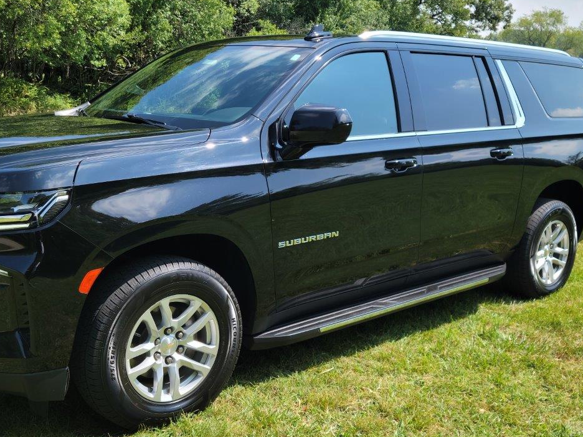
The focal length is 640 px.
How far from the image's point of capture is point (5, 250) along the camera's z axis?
2428mm

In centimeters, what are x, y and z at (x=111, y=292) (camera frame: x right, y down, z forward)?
(-77, 32, 271)

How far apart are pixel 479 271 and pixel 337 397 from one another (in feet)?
5.47

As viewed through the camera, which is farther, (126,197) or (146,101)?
(146,101)

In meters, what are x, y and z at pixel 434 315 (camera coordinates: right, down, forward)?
(1.05, 0.72, 4.83)

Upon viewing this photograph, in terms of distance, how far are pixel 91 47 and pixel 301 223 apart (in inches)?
852

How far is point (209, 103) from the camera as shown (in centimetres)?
351

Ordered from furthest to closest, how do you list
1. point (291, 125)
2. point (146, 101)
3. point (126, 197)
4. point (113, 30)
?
point (113, 30) → point (146, 101) → point (291, 125) → point (126, 197)

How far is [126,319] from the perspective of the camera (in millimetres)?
2758

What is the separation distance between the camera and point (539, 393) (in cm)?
366

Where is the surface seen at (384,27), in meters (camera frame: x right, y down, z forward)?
(6.06, -12.45, 41.51)

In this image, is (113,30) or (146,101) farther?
(113,30)

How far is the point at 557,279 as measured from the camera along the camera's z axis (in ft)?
17.7

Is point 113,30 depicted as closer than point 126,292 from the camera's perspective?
No

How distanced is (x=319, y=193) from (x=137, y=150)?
104cm

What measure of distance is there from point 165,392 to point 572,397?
2.22 meters

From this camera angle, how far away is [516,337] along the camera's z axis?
4.43 m

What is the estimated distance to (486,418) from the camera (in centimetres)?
335

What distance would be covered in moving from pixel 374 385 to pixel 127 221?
176 centimetres

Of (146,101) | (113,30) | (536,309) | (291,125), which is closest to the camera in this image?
(291,125)

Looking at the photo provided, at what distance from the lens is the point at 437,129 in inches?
162

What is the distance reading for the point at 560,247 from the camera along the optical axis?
5.42m

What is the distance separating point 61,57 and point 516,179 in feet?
73.1
